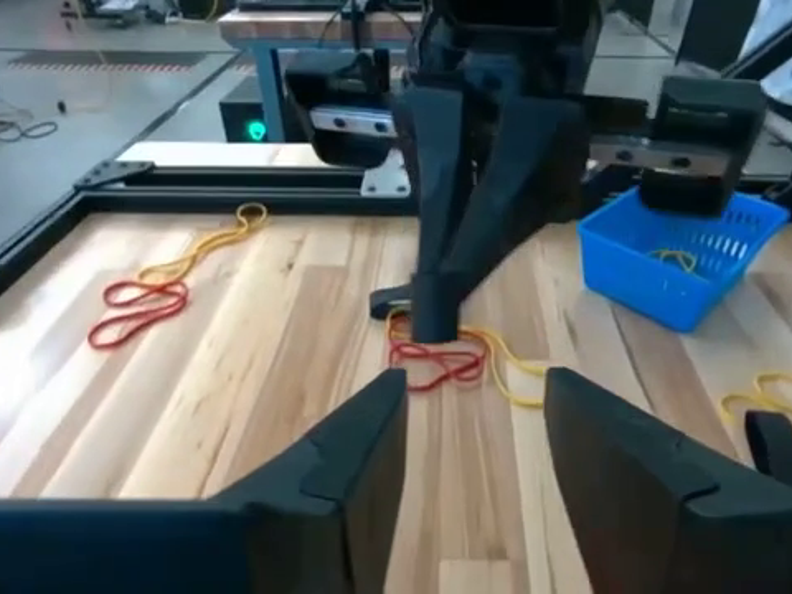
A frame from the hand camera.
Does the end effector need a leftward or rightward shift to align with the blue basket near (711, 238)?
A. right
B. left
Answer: A
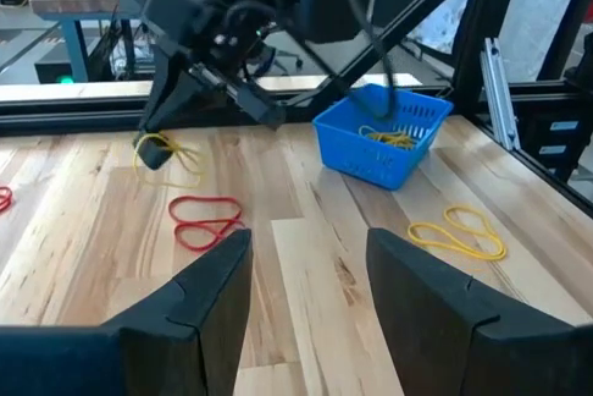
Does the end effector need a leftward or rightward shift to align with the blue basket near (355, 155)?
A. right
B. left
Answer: A
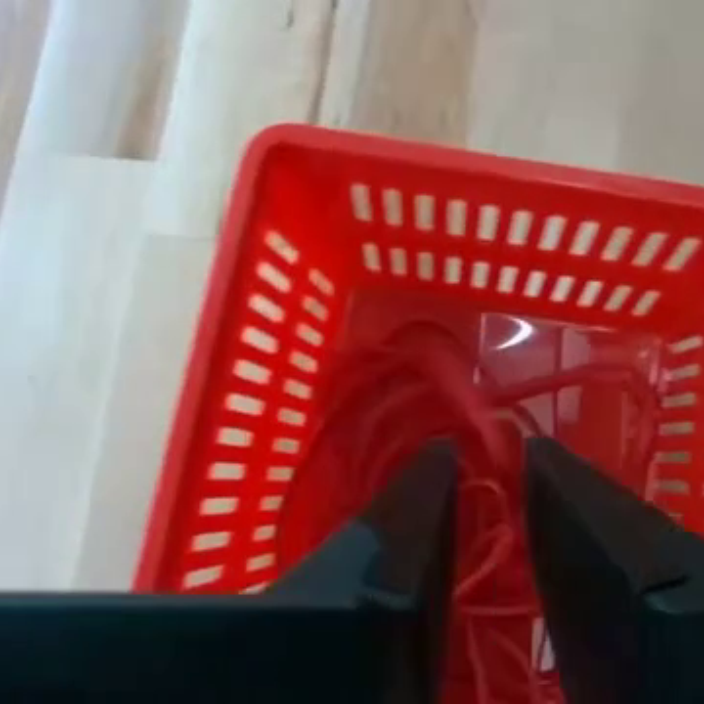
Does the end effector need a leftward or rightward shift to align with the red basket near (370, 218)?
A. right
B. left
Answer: B
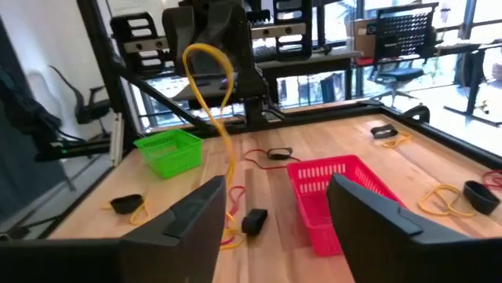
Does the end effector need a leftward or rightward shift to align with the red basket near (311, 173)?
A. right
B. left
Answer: A
